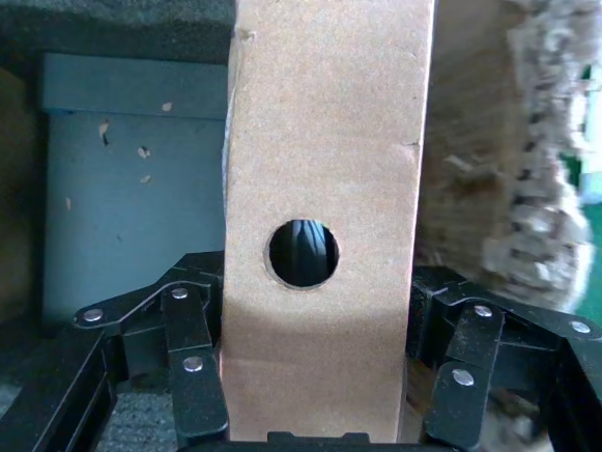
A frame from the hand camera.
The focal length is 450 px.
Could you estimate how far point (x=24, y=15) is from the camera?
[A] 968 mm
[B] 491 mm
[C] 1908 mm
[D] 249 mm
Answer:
[D] 249 mm
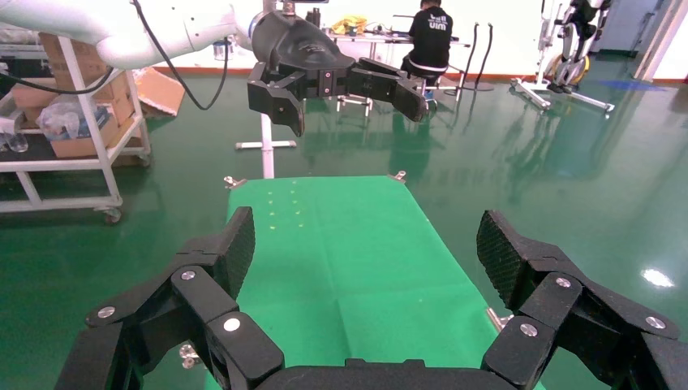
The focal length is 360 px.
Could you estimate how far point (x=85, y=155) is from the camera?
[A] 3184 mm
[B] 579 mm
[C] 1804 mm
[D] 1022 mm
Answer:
[C] 1804 mm
